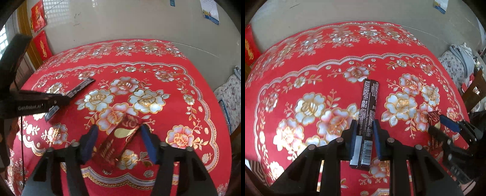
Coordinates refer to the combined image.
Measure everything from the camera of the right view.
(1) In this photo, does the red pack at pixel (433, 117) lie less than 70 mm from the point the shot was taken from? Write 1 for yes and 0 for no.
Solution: 0
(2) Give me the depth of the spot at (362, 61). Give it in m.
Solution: 0.19 m from the camera.
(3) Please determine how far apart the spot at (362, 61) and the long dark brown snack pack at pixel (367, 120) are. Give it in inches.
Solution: About 5 in.
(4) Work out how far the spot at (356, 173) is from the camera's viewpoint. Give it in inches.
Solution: Somewhere near 4 in.
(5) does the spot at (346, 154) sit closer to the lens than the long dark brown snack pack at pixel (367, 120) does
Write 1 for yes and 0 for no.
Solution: 1
